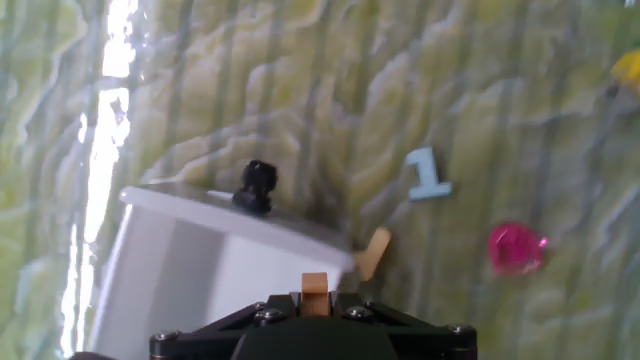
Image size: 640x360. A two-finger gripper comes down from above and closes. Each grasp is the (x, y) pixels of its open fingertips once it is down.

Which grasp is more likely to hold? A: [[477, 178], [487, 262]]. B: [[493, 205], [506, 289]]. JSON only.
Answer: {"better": "B", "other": "finger_hits_object"}

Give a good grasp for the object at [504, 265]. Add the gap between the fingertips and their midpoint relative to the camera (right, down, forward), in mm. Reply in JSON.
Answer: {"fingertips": [[489, 280], [532, 217]], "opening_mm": 64, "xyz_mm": [158, 62, 382]}

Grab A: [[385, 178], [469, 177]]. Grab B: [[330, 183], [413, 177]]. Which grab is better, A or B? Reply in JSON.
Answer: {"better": "A", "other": "finger_hits_object"}

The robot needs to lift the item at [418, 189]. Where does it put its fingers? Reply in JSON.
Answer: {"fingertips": [[408, 209], [435, 136]]}

